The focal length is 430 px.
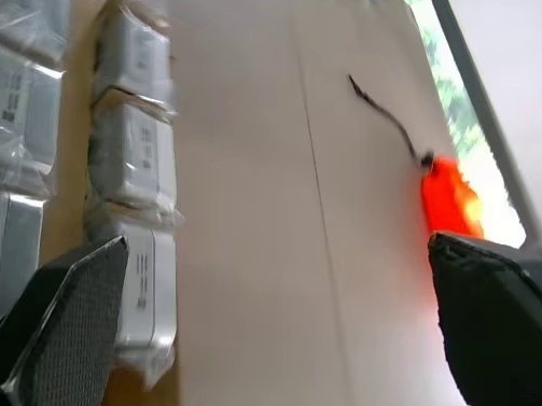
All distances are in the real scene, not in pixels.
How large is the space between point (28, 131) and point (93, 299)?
8.2cm

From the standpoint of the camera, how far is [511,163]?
33.48 inches

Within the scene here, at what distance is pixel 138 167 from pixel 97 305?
0.293 ft

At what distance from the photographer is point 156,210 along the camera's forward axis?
0.159 metres

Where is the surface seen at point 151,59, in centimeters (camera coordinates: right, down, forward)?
(-5.5, -6.5, 19.2)

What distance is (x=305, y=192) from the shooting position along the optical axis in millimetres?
315

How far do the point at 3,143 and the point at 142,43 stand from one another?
8.9cm

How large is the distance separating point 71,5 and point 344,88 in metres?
0.306

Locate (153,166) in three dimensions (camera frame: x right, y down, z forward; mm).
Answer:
(-47, -15, 166)

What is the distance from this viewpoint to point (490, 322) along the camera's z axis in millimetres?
75

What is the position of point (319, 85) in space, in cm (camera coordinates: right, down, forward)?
(4.4, -10.8, 40.1)

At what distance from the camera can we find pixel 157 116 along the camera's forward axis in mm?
182

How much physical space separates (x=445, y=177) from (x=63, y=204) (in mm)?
404

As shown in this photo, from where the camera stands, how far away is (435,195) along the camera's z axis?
1.493 feet

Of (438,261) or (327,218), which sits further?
(327,218)

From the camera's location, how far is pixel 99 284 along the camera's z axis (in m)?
0.082

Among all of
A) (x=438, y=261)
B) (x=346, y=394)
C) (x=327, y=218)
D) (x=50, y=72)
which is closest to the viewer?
(x=438, y=261)

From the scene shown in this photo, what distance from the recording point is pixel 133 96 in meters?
0.175

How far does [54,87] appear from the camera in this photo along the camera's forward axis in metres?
0.146

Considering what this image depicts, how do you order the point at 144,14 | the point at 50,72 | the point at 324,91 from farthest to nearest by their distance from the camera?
1. the point at 324,91
2. the point at 144,14
3. the point at 50,72

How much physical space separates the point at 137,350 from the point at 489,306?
0.098 metres

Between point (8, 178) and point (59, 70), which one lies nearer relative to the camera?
point (8, 178)
